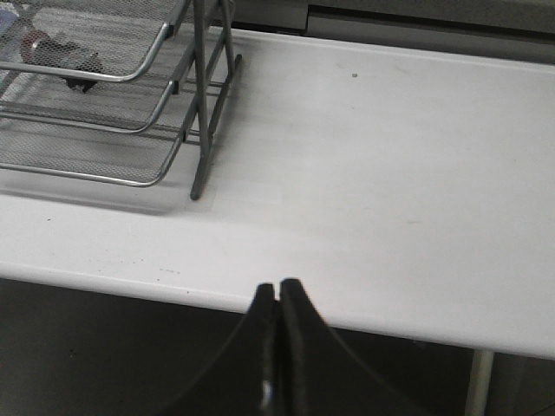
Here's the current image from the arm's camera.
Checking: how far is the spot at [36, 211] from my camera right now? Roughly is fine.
46 cm

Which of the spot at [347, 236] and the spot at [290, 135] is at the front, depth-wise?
The spot at [347, 236]

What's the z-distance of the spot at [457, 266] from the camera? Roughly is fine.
44 cm

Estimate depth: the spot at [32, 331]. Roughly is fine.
119 cm

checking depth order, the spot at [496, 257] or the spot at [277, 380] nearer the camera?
The spot at [277, 380]

